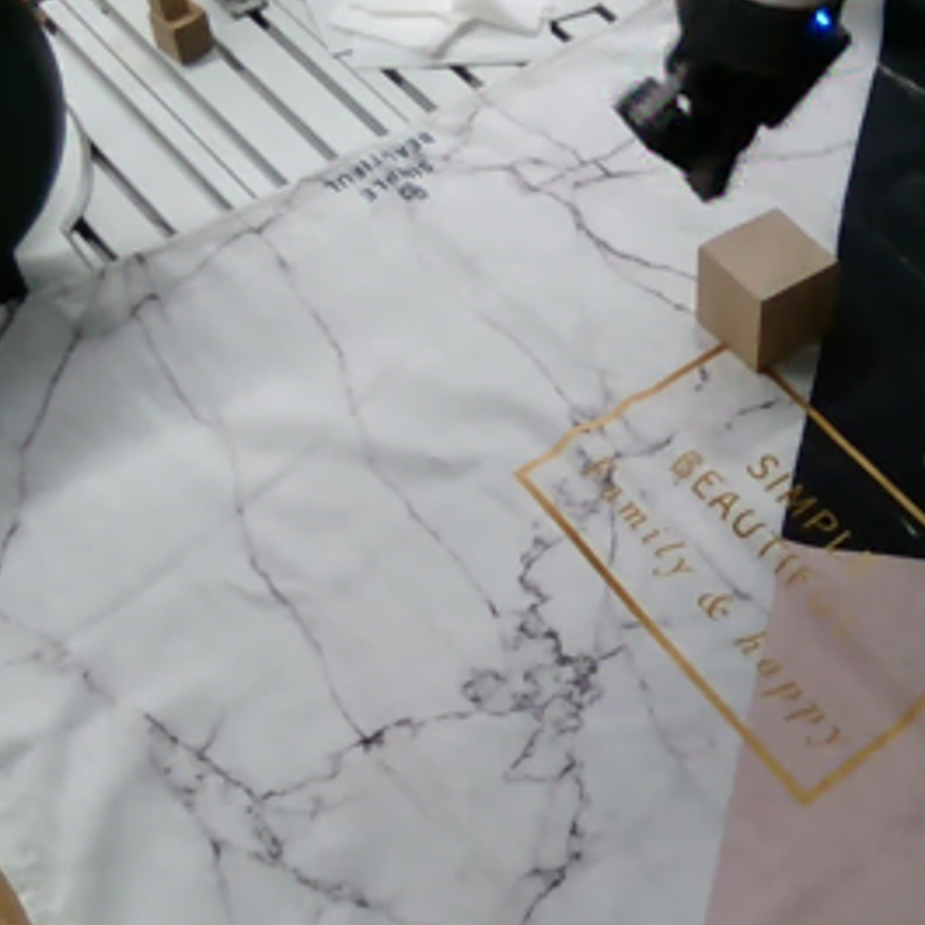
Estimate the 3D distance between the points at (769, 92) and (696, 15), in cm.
7.2
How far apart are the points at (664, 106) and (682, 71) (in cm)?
1.9
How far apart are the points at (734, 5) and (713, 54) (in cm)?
3.9
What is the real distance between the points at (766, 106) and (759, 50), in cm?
7.3
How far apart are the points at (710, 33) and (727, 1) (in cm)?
2.1
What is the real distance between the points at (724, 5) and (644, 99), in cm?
6.7
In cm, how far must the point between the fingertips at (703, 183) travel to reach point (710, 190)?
1.7
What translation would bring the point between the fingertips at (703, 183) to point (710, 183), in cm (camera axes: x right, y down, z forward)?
0.3, 0.4, -1.9
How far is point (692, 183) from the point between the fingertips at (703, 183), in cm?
2.0
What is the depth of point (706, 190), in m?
0.819
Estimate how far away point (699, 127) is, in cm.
78.2
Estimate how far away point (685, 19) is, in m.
0.705
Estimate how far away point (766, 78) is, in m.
0.753
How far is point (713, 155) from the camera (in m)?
0.785
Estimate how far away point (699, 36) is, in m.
0.702
